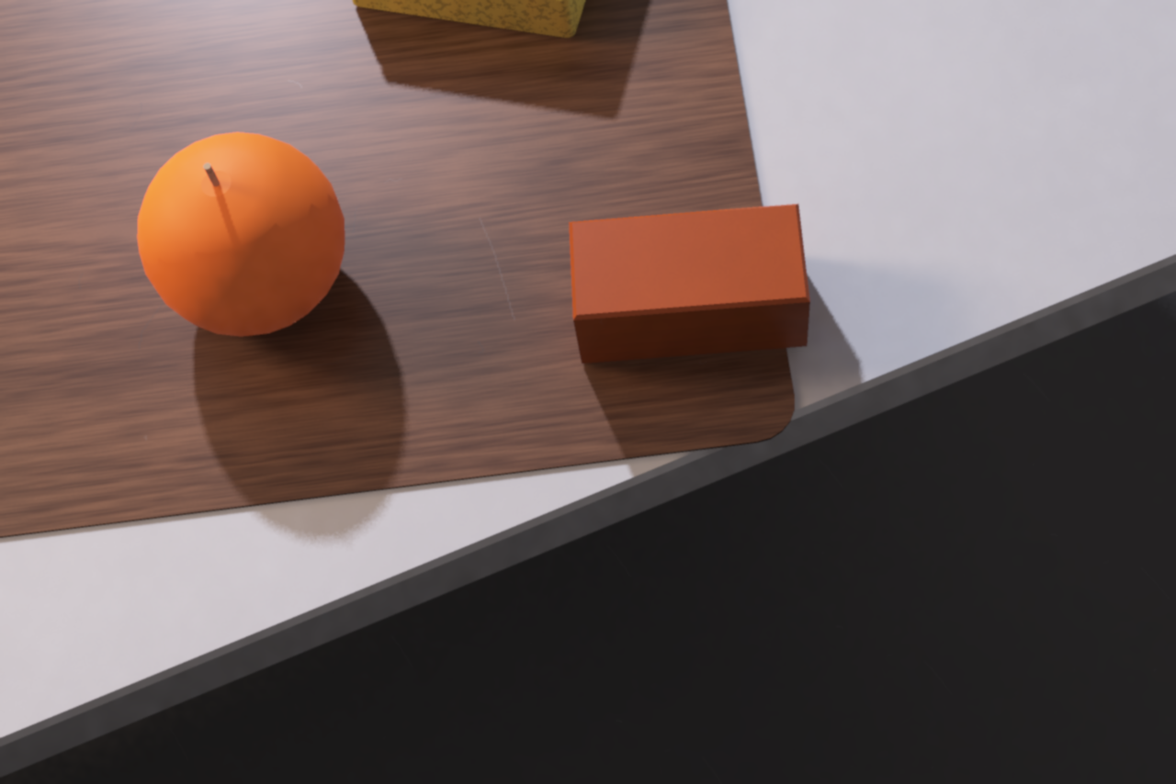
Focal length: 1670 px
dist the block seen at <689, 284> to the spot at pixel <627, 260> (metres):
0.022
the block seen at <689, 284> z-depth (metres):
0.541
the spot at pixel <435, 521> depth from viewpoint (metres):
0.550
